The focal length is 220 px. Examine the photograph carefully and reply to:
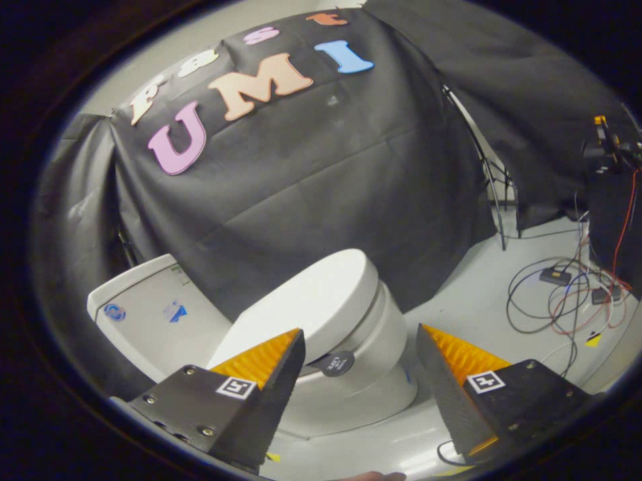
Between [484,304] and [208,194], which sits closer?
[484,304]

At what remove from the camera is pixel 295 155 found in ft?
2.391

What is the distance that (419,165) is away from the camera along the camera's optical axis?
687 mm

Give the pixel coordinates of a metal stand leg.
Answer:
(492, 194)

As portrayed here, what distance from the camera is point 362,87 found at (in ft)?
2.118

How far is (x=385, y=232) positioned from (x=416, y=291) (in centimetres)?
31.8

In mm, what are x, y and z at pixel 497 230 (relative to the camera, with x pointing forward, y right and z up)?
(875, 908, 75)

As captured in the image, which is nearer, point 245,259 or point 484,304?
point 484,304

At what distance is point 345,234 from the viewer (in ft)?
2.498

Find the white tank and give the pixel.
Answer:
(151,314)

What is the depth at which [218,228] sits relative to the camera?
796 millimetres

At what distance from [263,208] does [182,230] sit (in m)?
0.396

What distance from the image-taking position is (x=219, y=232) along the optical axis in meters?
0.801

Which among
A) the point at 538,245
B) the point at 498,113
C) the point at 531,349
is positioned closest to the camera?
the point at 531,349

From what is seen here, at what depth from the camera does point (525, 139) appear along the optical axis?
19.82 inches

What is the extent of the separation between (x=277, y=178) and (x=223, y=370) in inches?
29.36

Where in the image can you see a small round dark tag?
[336,363]

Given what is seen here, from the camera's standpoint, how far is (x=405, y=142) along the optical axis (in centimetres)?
66.9

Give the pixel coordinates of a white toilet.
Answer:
[362, 374]

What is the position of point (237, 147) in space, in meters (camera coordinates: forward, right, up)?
(0.730, -0.336, 0.401)

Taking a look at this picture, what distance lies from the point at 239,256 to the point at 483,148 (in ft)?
3.855
